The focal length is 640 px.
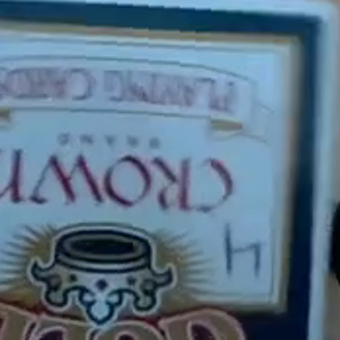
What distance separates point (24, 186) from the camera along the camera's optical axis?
0.080 metres

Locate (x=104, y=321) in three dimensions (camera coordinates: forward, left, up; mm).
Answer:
(84, 9, -20)

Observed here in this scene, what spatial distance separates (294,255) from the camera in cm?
8.9

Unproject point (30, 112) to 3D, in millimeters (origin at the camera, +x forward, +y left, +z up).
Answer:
(79, 18, 7)

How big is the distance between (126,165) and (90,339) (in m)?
0.023

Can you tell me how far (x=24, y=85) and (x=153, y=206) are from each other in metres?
0.023

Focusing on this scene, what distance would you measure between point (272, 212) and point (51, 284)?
1.19 inches

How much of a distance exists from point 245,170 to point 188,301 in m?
0.019

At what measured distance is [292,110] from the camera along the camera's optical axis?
0.285 ft

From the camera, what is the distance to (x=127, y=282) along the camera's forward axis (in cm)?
8.4

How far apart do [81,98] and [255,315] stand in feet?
0.120

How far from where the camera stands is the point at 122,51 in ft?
0.268

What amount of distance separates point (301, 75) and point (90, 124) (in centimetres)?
2.8

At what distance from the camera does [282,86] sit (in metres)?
0.086

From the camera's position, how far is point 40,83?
0.080m

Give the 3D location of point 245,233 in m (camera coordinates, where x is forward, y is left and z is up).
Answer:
(0.087, -0.009, -0.008)

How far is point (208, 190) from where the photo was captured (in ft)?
0.279

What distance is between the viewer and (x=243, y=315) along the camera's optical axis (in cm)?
8.8
